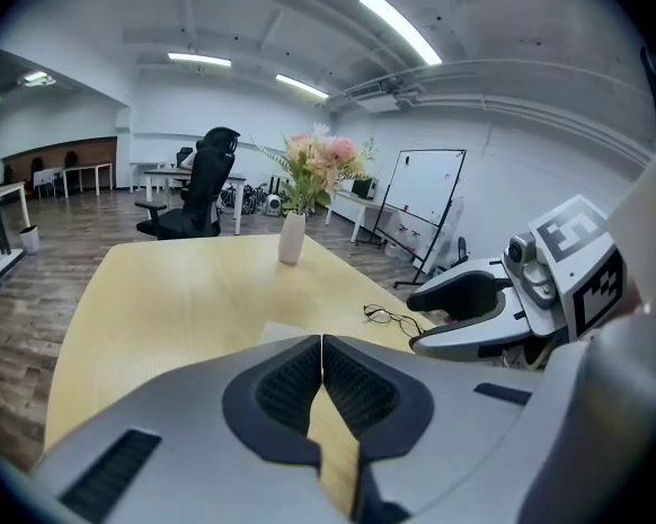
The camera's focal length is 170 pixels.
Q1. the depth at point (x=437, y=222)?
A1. 1.86 m.

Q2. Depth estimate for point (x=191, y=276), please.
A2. 0.29 m.

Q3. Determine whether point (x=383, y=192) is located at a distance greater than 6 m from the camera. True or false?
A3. False.

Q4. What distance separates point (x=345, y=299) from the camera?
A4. 0.36 m.

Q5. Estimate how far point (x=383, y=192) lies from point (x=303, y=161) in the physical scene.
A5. 3.93 m.

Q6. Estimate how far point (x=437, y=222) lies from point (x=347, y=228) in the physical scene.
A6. 2.43 m.

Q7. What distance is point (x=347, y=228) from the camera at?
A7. 4.10 m.

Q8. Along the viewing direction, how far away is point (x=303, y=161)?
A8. 0.27 m.

